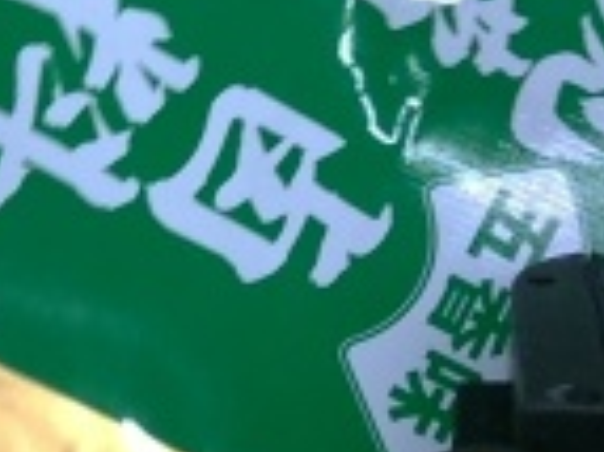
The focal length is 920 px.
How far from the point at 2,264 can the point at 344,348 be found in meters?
0.046

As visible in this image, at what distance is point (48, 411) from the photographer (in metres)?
0.125

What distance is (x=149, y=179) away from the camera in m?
0.129

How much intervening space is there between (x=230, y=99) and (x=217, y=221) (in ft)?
0.055

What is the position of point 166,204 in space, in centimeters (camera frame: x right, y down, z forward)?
(-1.7, -0.3, 12.7)

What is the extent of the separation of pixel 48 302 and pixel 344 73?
0.160ft

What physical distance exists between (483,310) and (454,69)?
0.033 meters

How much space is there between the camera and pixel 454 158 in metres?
0.122

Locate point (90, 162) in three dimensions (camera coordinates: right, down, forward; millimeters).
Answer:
(-27, -8, 130)

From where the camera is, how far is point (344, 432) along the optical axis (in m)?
0.118

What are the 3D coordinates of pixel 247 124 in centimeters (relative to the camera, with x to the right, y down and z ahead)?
(-0.7, -1.3, 12.8)

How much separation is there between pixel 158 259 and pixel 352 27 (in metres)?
0.040

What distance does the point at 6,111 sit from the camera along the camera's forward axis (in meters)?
0.133

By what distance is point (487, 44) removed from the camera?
0.408ft

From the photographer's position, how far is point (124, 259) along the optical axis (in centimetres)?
12.7

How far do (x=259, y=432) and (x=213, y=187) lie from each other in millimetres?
33

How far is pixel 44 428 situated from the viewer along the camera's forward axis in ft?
0.409

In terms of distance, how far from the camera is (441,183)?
0.122 meters
